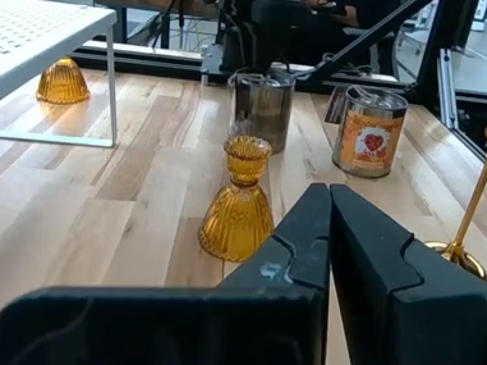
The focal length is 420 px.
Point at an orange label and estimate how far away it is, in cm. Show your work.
Location: (370, 131)
Endpoints: (343, 136), (395, 144)
Size in the image = sqrt((395 - 343)**2 + (144 - 136)**2) = 53 px
Physical size ~ 6.3 cm
Distance from the camera = focal length * physical size / size in the image = 420 * 6.3 / 53 = 49.9 cm
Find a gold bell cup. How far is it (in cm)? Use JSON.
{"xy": [63, 85], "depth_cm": 57.9}
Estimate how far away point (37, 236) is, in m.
0.34
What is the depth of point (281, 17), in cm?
45.4
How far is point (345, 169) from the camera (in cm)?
51.9
